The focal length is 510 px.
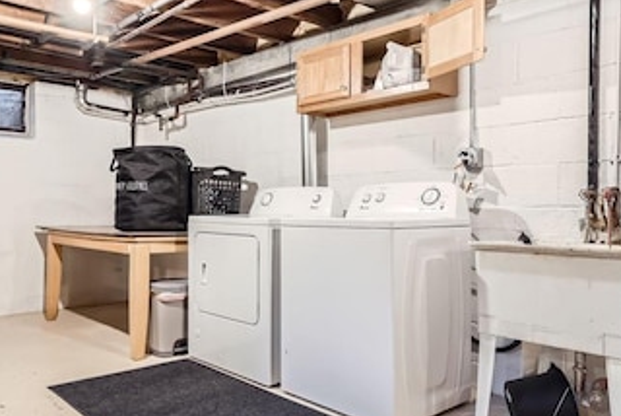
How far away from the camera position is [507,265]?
7.18 ft

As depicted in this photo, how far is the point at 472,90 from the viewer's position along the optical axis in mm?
2971

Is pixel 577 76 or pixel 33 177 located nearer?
pixel 577 76

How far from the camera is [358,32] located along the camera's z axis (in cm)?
354

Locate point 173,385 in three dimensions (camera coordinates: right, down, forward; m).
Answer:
(-0.77, 0.98, 2.69)

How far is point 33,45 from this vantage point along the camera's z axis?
12.2 ft

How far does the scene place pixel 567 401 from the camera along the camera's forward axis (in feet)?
8.08

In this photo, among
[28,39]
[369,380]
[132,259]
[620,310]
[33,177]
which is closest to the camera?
[620,310]

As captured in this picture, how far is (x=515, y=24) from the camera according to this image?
2.86m

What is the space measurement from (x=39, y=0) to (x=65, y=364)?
2.31m

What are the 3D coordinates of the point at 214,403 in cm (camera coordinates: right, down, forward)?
(-50, 98, 249)

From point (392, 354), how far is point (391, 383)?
0.42 ft

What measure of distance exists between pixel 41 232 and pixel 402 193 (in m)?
3.39

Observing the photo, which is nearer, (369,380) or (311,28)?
(369,380)

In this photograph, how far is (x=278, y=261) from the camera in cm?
278

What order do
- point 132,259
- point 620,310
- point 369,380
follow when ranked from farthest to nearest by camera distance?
point 132,259
point 369,380
point 620,310

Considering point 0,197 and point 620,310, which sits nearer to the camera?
point 620,310

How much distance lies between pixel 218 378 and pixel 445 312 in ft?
4.26

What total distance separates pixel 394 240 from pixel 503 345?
1.00m

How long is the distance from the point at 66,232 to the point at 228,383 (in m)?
1.90

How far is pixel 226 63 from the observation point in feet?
14.6

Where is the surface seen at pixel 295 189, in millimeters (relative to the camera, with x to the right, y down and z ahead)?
(-128, -117, 3415)

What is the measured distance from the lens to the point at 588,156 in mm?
2572
